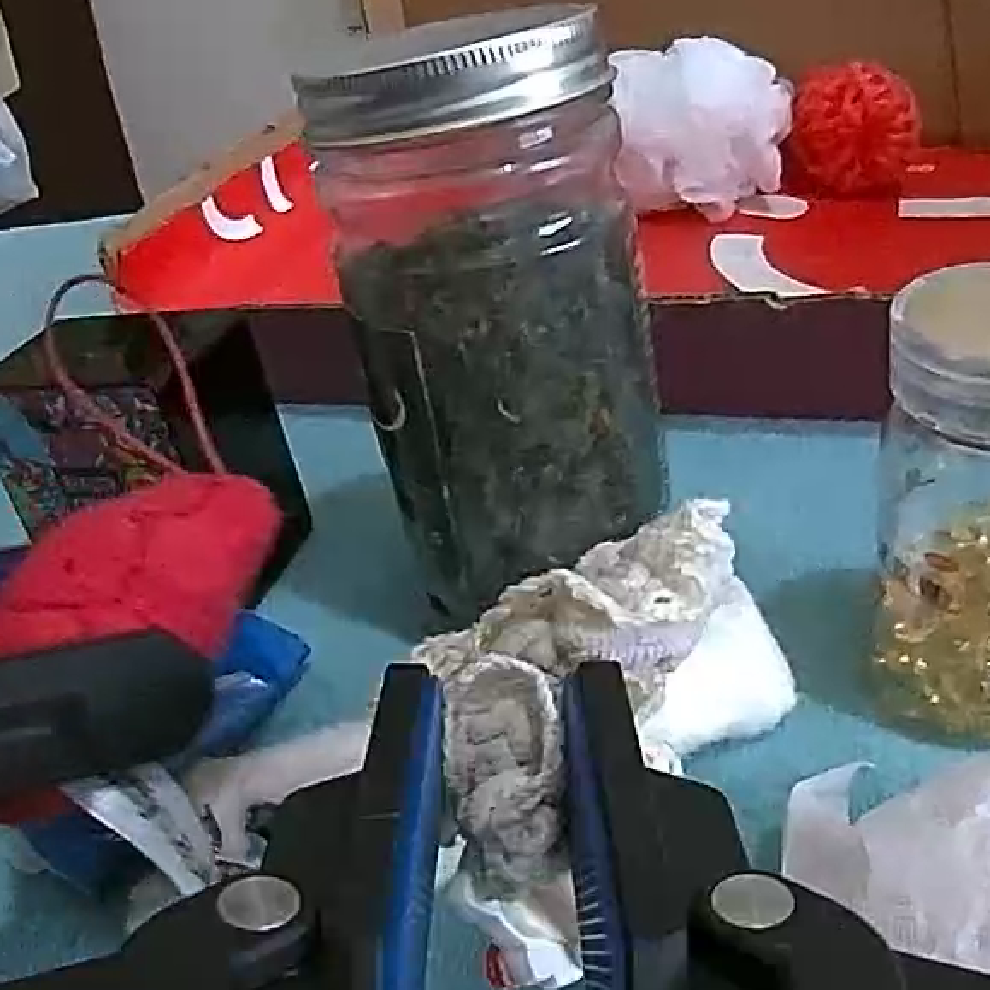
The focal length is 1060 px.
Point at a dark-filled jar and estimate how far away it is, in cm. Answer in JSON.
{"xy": [479, 212], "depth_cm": 17.2}
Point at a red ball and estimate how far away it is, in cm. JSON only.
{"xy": [859, 120], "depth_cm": 40.5}
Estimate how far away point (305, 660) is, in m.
0.23
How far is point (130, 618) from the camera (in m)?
0.15
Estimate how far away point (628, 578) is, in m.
0.14
